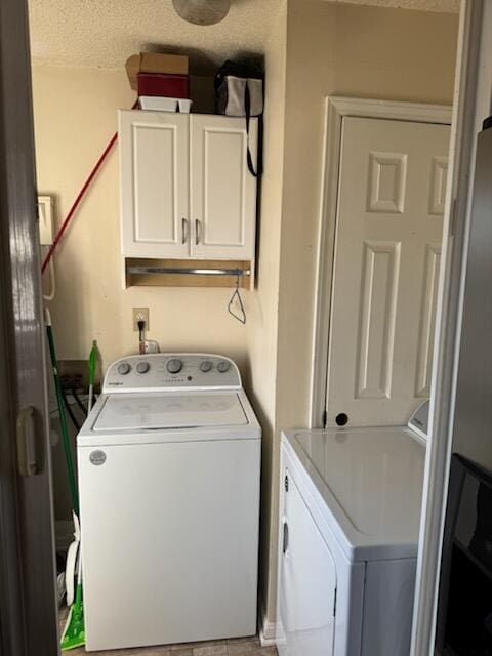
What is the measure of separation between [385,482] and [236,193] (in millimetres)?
1327

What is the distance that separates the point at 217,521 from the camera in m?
1.83

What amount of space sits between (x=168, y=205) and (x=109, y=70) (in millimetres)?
780

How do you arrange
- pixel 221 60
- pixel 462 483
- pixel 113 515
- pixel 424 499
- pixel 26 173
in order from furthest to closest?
pixel 221 60 → pixel 113 515 → pixel 424 499 → pixel 462 483 → pixel 26 173

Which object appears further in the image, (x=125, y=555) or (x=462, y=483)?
(x=125, y=555)

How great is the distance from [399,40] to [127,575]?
2257 mm

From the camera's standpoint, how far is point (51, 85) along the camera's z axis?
2172 millimetres

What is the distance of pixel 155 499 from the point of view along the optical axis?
177cm

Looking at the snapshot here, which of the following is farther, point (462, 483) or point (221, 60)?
point (221, 60)

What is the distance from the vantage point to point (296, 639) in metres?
1.57

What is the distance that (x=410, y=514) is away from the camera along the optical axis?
1266mm

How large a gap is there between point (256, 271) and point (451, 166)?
1.39 metres

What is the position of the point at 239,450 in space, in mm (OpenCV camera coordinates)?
(-26, 478, 1797)

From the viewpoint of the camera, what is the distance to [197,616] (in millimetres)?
1890

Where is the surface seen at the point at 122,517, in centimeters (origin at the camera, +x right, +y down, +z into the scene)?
(-47, 73, 177)

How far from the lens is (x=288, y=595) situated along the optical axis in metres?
1.68

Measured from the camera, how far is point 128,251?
6.68 ft

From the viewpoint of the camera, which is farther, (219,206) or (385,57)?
(219,206)

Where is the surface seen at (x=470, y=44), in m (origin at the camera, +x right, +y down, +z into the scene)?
(0.36, -0.46, 0.74)

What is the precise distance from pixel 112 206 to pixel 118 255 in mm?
243

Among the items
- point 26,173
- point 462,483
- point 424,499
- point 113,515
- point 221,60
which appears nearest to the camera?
point 26,173

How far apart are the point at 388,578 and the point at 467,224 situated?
874 mm

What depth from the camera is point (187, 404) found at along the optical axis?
2.03m
